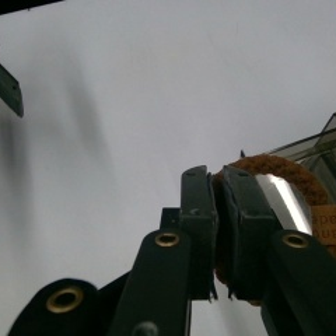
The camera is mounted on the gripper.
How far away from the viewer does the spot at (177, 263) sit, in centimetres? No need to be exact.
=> Somewhere near 6 centimetres.
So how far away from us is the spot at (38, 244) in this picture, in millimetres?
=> I'd say 265 millimetres.
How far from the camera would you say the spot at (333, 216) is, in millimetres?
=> That's 83 millimetres.
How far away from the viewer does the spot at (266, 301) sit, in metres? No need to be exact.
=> The depth is 0.07 metres.
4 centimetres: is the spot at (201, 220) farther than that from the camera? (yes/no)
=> yes
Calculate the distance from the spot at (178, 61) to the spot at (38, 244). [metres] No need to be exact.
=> Roughly 0.24 metres.
